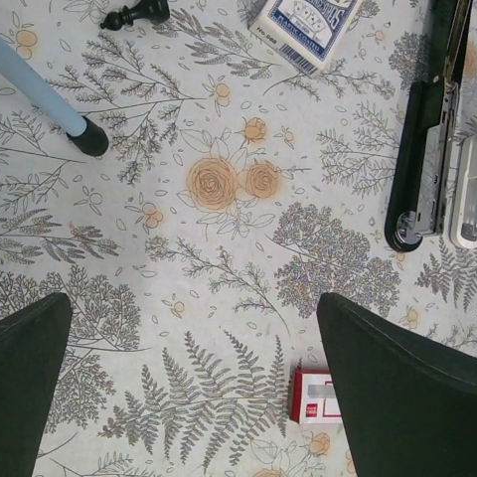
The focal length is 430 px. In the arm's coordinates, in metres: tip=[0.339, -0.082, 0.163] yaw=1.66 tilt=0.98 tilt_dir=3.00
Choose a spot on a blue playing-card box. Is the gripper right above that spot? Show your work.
Blue playing-card box: pixel (301, 25)
Spot straight below the gripper: (125, 284)
Error right in the image ~ 0.126 m
Error up in the image ~ 0.197 m
Image right, in the arm's axes = (cos(yaw), sin(yaw)) = (cos(1.66), sin(1.66)) = (-0.089, 0.996)
Image up, in the arm's axes = (-sin(yaw), cos(yaw)) = (-0.996, -0.089)
Move = error right * image right + error up * image up = 0.126 * (-0.089, 0.996) + 0.197 * (-0.996, -0.089) = (-0.207, 0.108) m
Goal = tip + move = (0.339, -0.082) + (-0.207, 0.108) = (0.132, 0.026) m
Length of the move = sqrt((-0.207)**2 + 0.108**2) = 0.233 m
Lined up (within 0.02 m)? 0.233 >= 0.02, so no
